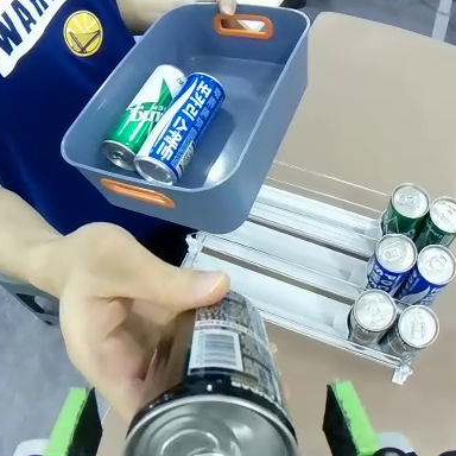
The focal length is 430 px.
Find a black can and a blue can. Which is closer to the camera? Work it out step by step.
Black can: pixel (217, 381), depth ≈ 11.8 cm
Blue can: pixel (178, 126), depth ≈ 43.0 cm
Comparison: 11.8 < 43.0
Answer: black can
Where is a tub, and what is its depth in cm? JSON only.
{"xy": [277, 114], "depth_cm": 40.5}
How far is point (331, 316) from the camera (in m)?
0.61
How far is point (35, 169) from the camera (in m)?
0.52
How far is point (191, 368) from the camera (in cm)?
12.6
